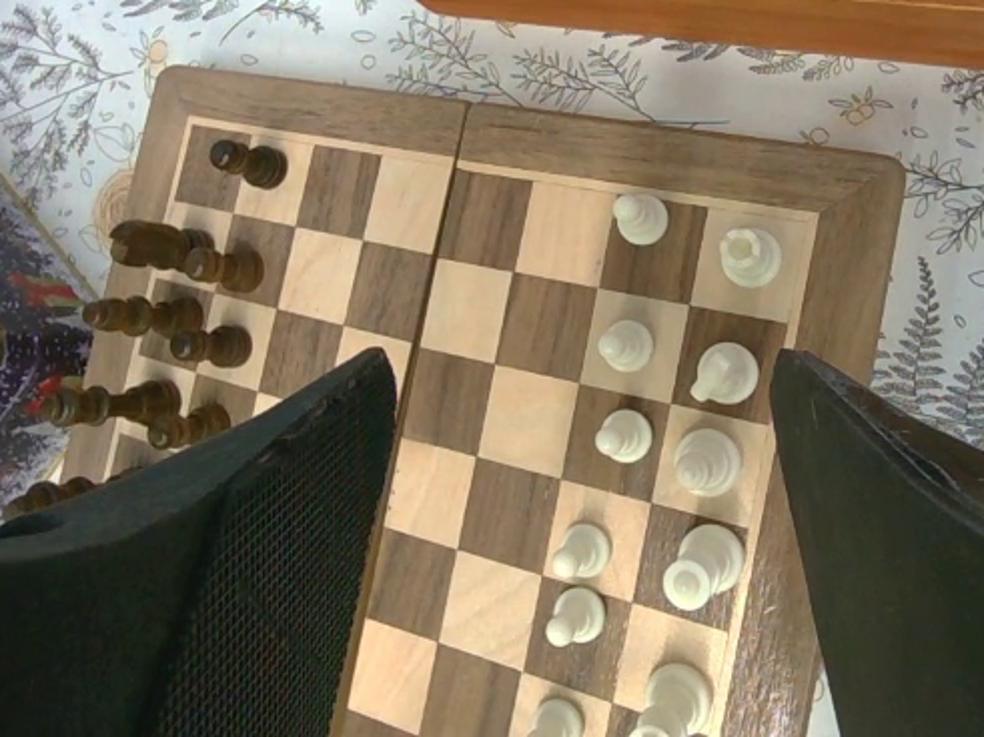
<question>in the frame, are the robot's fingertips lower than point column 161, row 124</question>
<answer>yes</answer>
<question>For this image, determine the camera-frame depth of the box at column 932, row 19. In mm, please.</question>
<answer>240 mm</answer>
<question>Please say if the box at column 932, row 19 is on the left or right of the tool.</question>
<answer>right</answer>
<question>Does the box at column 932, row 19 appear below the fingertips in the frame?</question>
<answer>no</answer>
